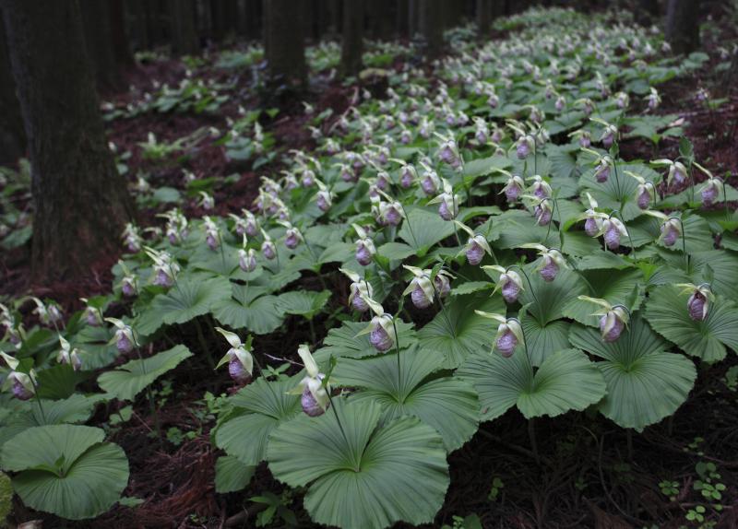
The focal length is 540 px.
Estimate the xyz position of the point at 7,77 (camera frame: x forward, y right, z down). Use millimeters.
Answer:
(8062, -5358, -2772)

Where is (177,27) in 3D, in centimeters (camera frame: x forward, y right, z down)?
(2016, -710, -881)

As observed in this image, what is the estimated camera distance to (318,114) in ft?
27.9

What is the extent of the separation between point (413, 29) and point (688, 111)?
1126cm

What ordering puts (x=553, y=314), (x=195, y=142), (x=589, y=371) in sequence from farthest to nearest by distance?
(x=195, y=142) → (x=553, y=314) → (x=589, y=371)

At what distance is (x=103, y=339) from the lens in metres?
3.79

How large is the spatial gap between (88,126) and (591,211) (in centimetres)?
488

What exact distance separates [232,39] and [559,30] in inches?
587

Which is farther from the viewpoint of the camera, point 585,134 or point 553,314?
point 585,134

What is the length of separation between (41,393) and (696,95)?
6023 millimetres

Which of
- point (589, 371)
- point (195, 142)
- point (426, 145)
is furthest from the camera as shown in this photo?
point (195, 142)

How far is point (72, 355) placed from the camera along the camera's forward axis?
126 inches

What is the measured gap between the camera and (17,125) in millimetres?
8109

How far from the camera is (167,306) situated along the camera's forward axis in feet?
11.9

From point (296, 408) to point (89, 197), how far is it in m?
4.12

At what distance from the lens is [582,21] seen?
15.4m

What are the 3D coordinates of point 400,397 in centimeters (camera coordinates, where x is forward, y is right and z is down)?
(224, 13, 55)

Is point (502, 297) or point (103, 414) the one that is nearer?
point (502, 297)

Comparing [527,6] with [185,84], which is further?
[527,6]

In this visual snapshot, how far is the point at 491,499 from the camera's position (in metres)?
2.21

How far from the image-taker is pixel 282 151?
7.45 meters

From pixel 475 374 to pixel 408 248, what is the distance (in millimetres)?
1084

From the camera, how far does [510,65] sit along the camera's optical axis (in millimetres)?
7898
